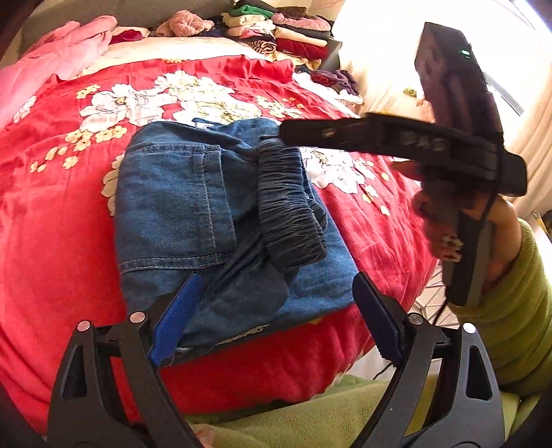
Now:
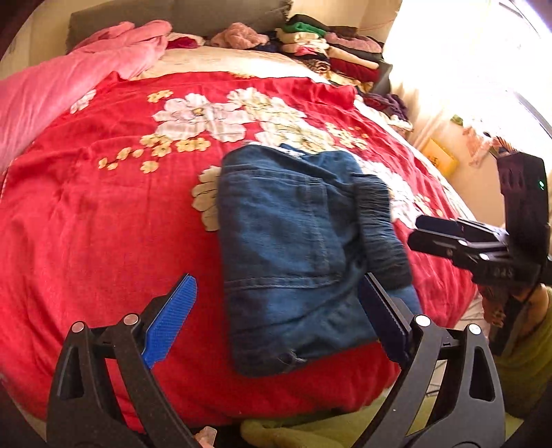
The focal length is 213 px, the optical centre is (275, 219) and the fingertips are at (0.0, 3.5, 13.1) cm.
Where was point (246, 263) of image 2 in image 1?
[128, 244]
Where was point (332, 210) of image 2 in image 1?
[231, 179]
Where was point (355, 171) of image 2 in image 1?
[267, 135]
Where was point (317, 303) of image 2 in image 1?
[204, 286]
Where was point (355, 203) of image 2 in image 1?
[258, 168]
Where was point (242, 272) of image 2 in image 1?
[125, 255]
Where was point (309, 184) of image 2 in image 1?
[205, 153]
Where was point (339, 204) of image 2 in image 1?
[241, 171]
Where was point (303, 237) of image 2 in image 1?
[189, 211]
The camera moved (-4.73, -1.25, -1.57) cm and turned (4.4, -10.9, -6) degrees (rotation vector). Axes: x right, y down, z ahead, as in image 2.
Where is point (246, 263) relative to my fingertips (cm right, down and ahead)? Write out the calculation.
Match in image 1: (128, 244)
Lens distortion: too large to triangulate
Depth by eye: about 13.0 cm
Right of the camera = (x - centre x) * depth / focal length = (246 - 275) * 13.0 / 213 = -1.8 cm
Down from the camera = (y - centre y) * depth / focal length = (263 - 219) * 13.0 / 213 = 2.7 cm
From the fingertips = (right, down, depth) - fingertips = (-1.8, 2.7, 13.0) - (0.0, 3.5, 13.1) = (-1.8, -0.8, -0.1) cm
Between the fingers? yes
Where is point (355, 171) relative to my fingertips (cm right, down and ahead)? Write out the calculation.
Match in image 1: (267, 135)
Lens distortion: too large to triangulate
Depth by eye: about 23.7 cm
Right of the camera: about 9.5 cm
Down from the camera: about -5.7 cm
From the fingertips = (right, down, depth) - fingertips = (9.5, -5.7, 23.7) - (0.0, 3.5, 13.1) = (9.5, -9.2, 10.6) cm
Between the fingers? no
